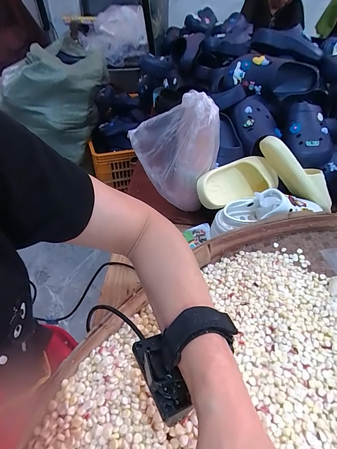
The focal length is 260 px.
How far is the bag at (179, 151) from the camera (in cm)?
56.3
